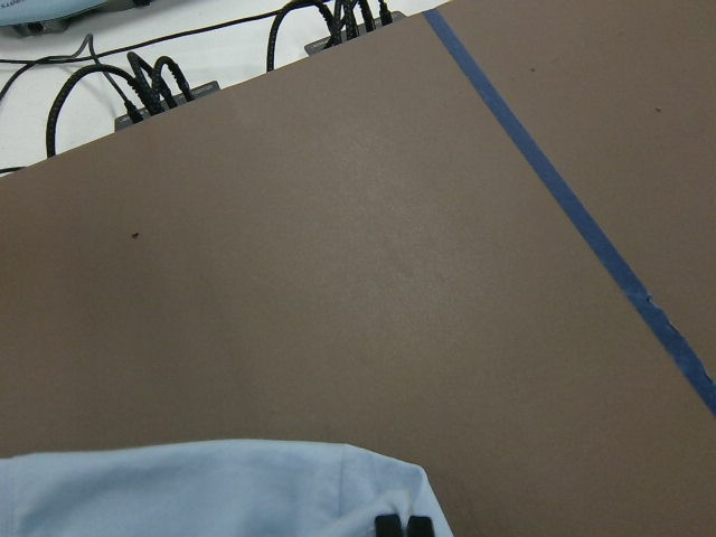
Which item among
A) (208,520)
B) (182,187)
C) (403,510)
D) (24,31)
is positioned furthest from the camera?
(24,31)

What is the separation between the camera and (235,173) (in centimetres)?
29.5

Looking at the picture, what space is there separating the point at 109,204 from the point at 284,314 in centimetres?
12.7

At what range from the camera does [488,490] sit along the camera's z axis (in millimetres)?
211

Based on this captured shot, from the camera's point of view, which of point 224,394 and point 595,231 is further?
point 595,231

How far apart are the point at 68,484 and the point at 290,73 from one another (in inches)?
9.97

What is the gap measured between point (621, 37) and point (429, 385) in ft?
0.810

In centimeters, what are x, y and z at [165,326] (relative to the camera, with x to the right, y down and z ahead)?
(-9.6, 2.9, 25.7)

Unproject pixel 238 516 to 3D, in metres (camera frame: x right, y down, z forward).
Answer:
(-0.049, 0.101, 0.208)

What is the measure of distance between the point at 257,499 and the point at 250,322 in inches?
3.19

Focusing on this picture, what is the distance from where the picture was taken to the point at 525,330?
0.785 ft

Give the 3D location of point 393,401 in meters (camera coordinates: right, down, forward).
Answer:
(0.015, 0.060, 0.230)

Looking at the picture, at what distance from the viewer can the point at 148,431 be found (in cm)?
23.4

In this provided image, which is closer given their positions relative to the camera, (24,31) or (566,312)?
(566,312)

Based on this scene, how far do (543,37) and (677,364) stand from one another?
210 mm

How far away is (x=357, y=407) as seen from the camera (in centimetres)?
23.1

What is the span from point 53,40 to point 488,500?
22.29 inches

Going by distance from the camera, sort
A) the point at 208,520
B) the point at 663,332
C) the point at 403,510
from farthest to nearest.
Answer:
1. the point at 663,332
2. the point at 208,520
3. the point at 403,510

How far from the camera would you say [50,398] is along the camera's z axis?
0.245 meters

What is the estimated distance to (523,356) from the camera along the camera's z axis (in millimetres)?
234

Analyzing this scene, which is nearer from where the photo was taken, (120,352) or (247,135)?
(120,352)

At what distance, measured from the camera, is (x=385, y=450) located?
22.1cm

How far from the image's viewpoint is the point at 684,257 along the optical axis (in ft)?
0.814
